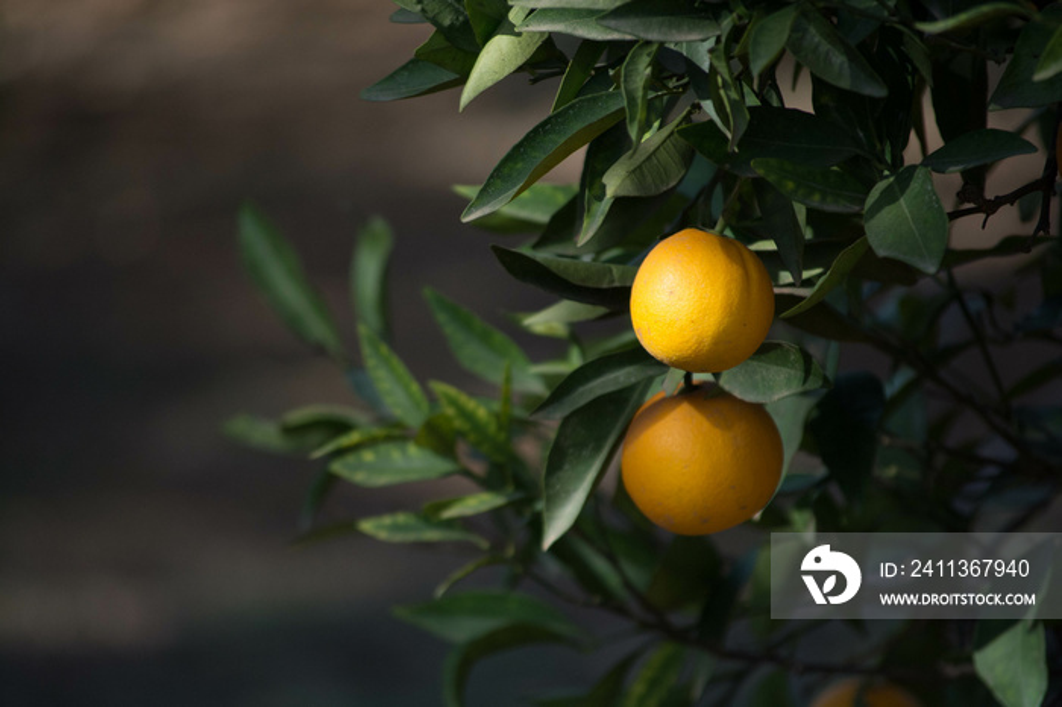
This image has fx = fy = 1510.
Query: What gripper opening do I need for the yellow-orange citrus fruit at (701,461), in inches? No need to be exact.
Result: 3 inches
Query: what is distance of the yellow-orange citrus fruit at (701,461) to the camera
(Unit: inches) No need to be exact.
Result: 25 inches
